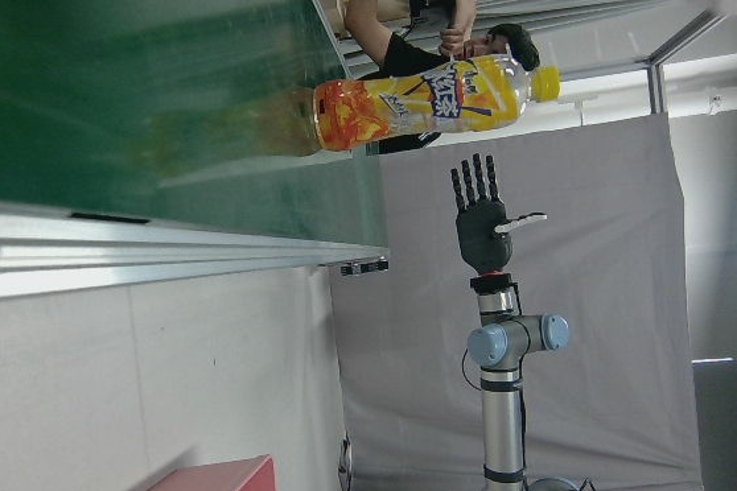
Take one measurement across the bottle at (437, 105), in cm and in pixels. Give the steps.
Physical size ~ 5.8 cm
Opposite edges: (432, 69), (442, 131)
Size in pixels = sqrt((442 - 432)**2 + (131 - 69)**2) = 63 px
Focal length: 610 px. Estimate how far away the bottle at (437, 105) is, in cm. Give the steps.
Depth = focal length * physical size / size in pixels = 610 * 5.8 / 63 = 56.2 cm
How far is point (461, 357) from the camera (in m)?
1.696
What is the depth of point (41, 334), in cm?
45.7
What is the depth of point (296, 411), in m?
1.208
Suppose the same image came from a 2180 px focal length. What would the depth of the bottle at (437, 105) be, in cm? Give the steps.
Depth = focal length * physical size / size in pixels = 2180 * 5.8 / 63 = 200.7 cm
